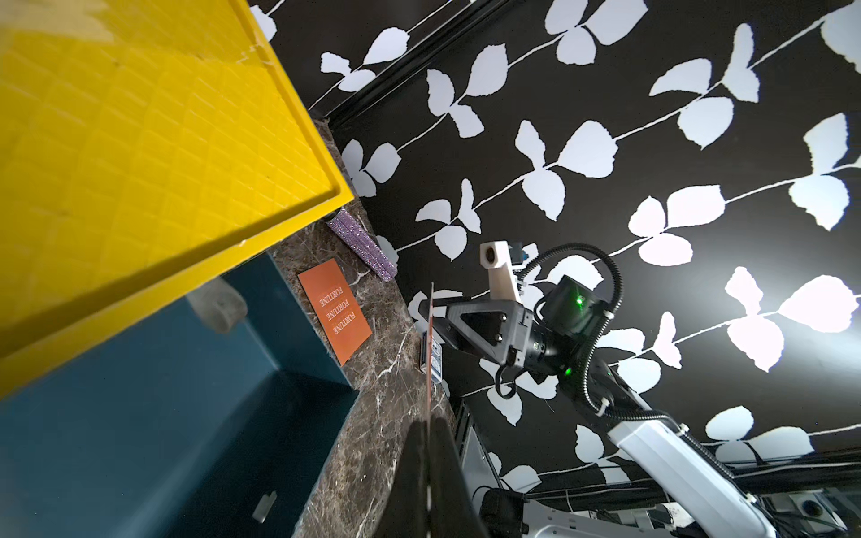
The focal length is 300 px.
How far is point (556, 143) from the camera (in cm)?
61.5
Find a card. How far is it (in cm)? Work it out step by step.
Location: (324, 283)
Edge pixels: (315, 267), (356, 348)
Size in pixels = sqrt((356 - 315)^2 + (348 - 267)^2) = 91 px
Physical size: about 14.0 cm
Depth = focal length * physical size / size in pixels = 300 * 14.0 / 91 = 46.2 cm
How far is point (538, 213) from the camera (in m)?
0.651
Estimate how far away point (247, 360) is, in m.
0.256
